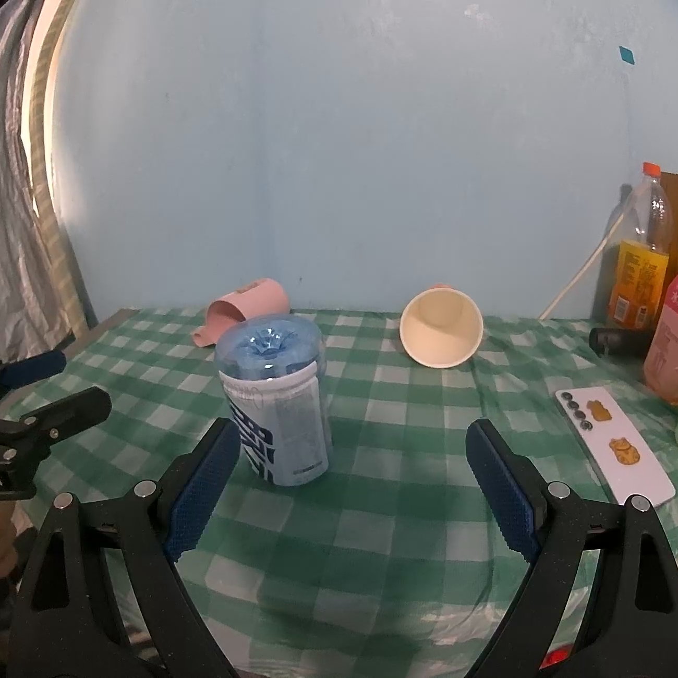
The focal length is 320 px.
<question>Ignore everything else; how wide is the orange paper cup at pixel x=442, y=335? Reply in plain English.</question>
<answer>The estimated width of the orange paper cup at pixel x=442, y=335 is 9.1 centimetres.</answer>
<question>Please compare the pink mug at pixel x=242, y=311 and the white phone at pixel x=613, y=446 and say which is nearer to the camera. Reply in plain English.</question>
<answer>Of the two, the pink mug at pixel x=242, y=311 and the white phone at pixel x=613, y=446, the one nearest the camera is the white phone.</answer>
